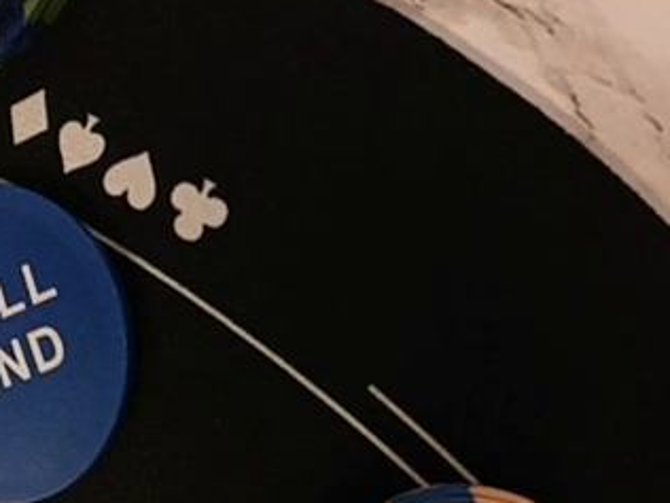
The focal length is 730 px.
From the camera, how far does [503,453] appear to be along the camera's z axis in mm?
100

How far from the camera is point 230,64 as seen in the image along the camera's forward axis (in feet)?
0.35

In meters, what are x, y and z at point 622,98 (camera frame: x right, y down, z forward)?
(0.044, -0.024, 0.105)

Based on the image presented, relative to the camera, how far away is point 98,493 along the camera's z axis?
10.3 cm

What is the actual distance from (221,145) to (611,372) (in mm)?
66

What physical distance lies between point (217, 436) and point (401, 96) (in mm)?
56

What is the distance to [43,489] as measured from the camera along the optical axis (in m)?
0.10

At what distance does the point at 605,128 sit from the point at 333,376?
0.06 metres

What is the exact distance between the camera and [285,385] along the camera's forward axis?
0.10 m

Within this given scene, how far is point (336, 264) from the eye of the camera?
0.341ft

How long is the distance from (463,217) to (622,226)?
24mm

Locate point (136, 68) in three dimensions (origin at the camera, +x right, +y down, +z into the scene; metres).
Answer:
(-0.031, -0.028, 0.109)

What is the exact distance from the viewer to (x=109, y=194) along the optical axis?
10.7cm

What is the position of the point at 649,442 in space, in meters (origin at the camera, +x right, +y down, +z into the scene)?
(0.045, 0.029, 0.098)

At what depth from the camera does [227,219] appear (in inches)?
4.15

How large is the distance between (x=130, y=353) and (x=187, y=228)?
0.02 metres

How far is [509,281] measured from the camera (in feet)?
0.34
